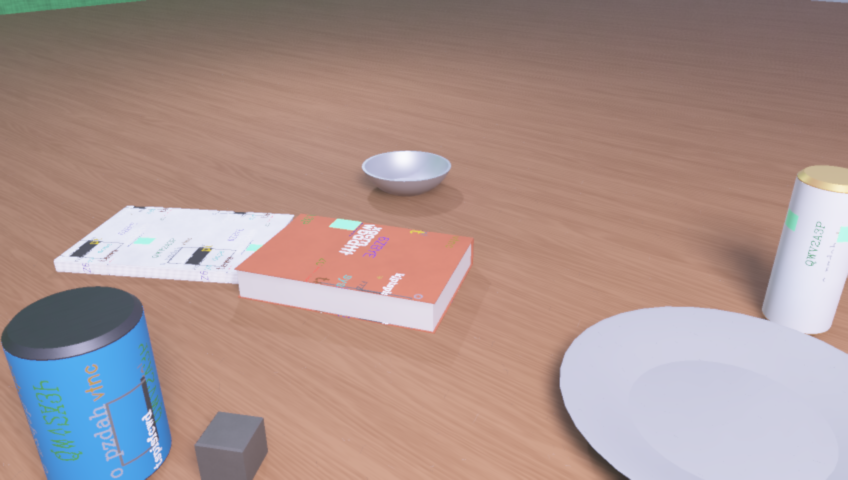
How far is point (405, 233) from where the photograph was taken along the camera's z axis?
0.67 meters

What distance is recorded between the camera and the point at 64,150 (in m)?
0.99

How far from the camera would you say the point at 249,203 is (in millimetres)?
810

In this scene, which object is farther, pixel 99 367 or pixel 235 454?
pixel 235 454

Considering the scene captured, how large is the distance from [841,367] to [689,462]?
0.16 m

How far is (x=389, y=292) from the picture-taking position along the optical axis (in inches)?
22.11

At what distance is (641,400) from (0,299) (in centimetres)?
56.2

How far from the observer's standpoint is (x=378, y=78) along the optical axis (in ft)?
4.66

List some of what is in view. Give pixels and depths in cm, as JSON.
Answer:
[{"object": "book", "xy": [172, 243], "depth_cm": 68.6}, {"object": "can", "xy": [811, 253], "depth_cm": 52.4}]

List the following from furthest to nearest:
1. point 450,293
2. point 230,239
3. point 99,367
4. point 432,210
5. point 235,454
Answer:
point 432,210, point 230,239, point 450,293, point 235,454, point 99,367

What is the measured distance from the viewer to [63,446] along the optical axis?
0.38 metres

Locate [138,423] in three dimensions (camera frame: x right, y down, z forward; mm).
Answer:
(-169, 109, 395)

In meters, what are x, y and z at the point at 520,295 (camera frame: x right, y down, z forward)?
(0.089, 0.051, 0.615)

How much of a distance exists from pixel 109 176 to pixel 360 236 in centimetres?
43.7

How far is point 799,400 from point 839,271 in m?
0.12

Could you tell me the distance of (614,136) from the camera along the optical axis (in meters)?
1.05

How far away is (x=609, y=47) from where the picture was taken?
174.5 centimetres

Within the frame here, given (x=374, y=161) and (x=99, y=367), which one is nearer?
(x=99, y=367)
